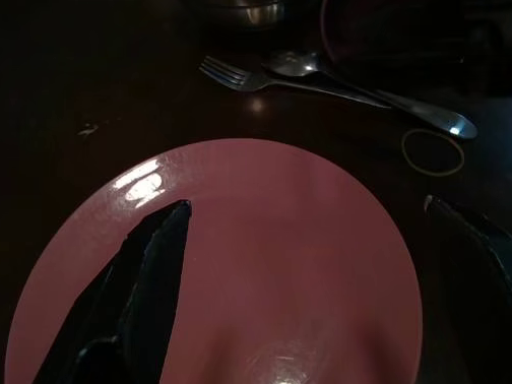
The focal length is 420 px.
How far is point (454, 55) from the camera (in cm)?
21.3
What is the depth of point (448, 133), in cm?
28.8
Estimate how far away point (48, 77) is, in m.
0.377
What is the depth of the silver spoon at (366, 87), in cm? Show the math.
True size ≈ 17.3 cm
Edges: (272, 54), (476, 127)
Apparent size = sqrt((476 - 272)^2 + (127 - 54)^2) = 217 px
Distance from the camera = focal length * true size / apparent size = 420 * 17.3 / 217 = 33.5 cm
